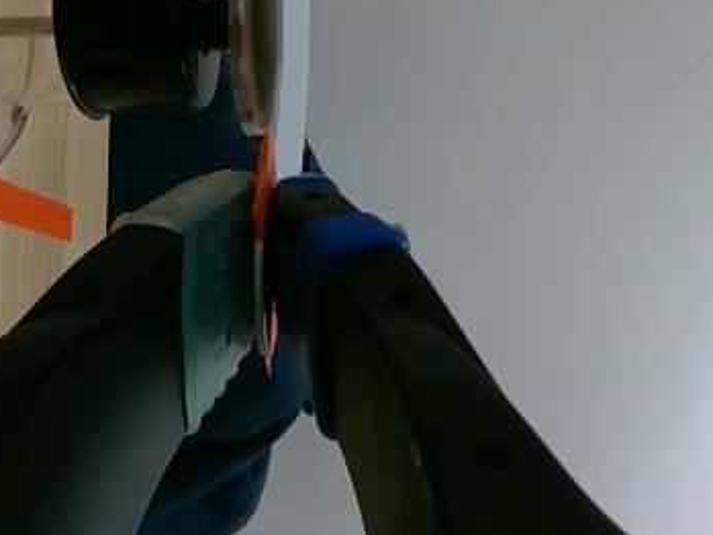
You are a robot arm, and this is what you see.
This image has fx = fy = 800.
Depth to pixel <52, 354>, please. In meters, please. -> Approx. 0.077 m
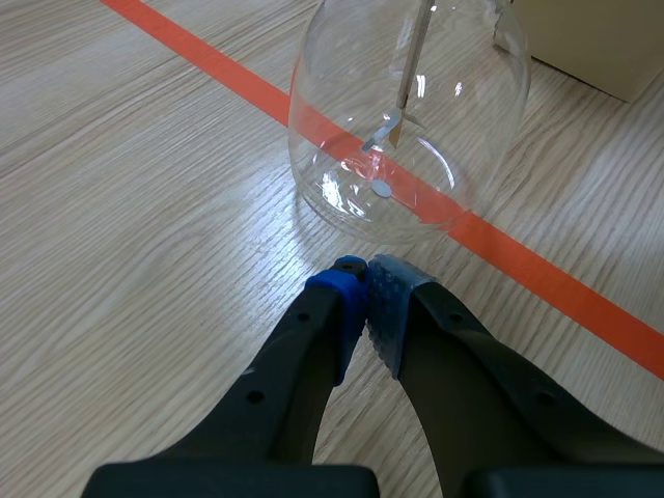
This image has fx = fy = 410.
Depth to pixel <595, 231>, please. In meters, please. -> Approx. 0.202 m
